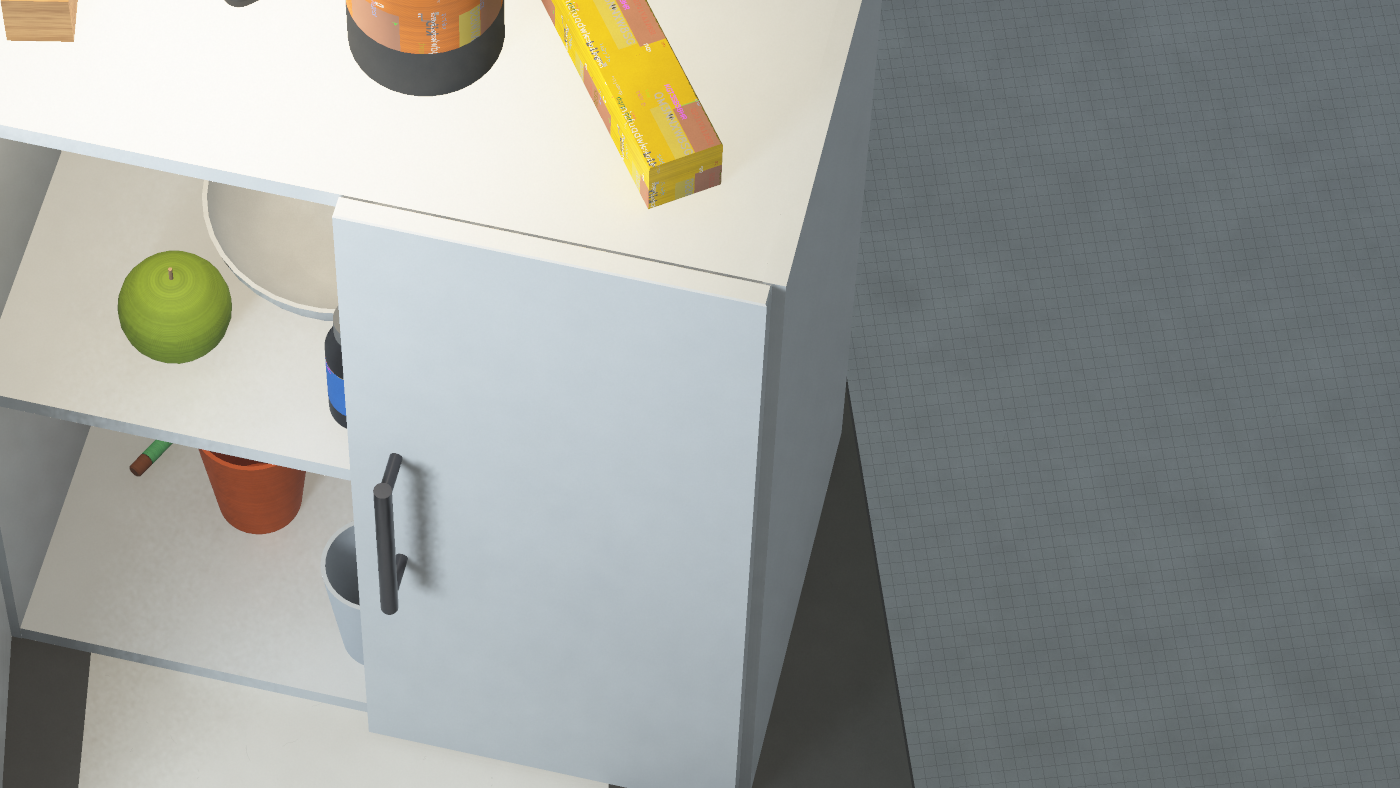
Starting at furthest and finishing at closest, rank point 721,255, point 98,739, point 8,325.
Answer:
point 98,739 → point 8,325 → point 721,255

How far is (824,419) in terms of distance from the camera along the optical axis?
311.7 centimetres

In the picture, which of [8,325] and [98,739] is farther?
[98,739]

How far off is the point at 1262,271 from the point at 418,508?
5.728 ft

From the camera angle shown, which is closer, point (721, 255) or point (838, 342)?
point (721, 255)

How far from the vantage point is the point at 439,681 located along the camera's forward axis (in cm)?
308.1

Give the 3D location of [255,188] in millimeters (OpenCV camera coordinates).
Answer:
(-245, -113, 2677)

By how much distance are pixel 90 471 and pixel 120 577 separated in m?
0.09

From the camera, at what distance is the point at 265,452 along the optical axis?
2.92 m

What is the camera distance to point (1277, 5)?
4659mm

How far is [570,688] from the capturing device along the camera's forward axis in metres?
3.05

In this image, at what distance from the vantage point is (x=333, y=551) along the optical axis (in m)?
3.12

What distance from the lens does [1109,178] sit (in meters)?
4.55

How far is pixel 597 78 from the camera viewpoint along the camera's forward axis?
2.67 metres

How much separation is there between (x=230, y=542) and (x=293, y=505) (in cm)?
5.0

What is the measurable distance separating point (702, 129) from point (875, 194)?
1896mm

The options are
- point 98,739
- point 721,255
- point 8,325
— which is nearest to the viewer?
point 721,255

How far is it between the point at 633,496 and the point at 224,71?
353 millimetres

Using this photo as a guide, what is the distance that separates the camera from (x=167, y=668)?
10.452 ft

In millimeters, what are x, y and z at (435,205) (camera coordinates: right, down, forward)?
(-145, -103, 2660)

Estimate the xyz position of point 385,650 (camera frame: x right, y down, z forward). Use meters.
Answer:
(-0.198, 0.161, 3.063)

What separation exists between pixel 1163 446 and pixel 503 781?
4.510ft
